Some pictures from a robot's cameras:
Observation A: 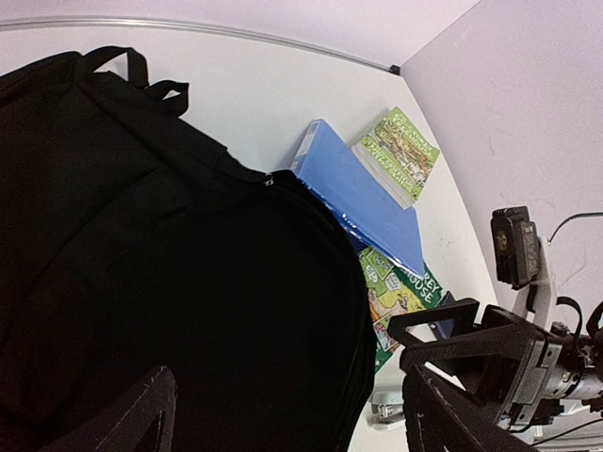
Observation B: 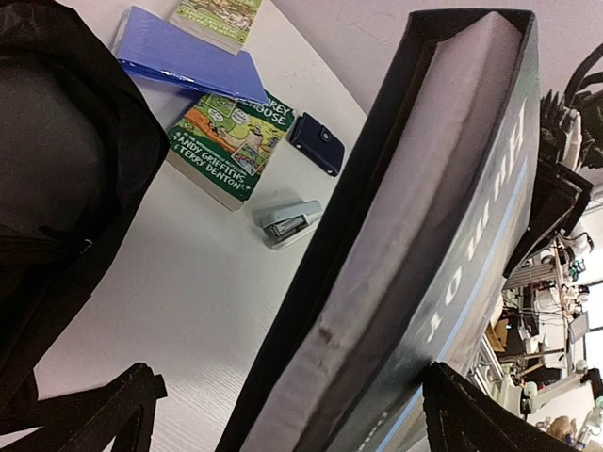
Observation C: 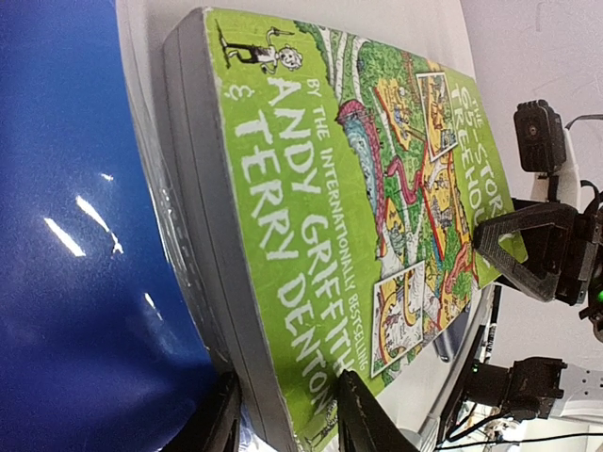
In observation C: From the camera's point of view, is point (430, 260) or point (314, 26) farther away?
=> Point (430, 260)
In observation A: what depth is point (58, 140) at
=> 0.204 metres
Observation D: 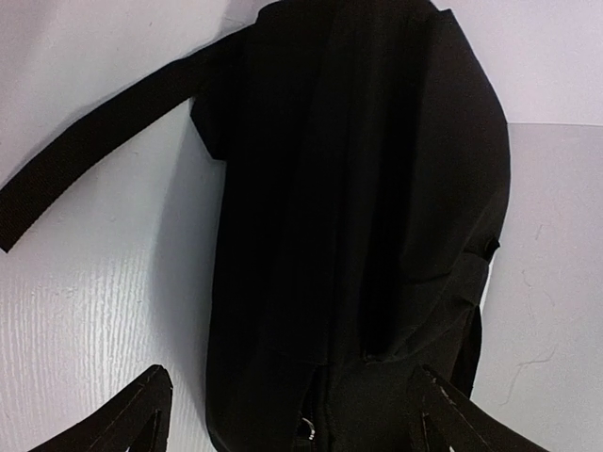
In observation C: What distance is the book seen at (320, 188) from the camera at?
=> 0.080 metres
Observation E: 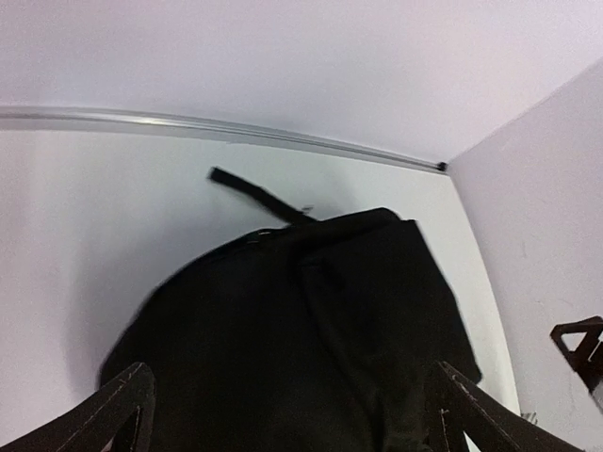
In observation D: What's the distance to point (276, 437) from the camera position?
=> 0.127 metres
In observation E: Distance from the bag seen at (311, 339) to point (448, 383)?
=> 0.172 metres
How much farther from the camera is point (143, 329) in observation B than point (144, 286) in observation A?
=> 0.066 metres
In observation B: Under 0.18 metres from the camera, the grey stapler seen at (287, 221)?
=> No
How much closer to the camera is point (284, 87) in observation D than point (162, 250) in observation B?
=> 0.173 metres
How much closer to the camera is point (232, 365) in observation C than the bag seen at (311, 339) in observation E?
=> 0.157 metres
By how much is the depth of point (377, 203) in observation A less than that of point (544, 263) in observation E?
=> 0.158 metres
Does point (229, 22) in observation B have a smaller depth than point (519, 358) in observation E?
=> Yes
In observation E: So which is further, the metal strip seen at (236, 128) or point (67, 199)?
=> The metal strip seen at (236, 128)
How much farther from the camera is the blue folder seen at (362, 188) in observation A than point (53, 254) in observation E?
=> 0.196 metres
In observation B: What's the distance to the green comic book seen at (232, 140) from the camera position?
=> 0.411 metres
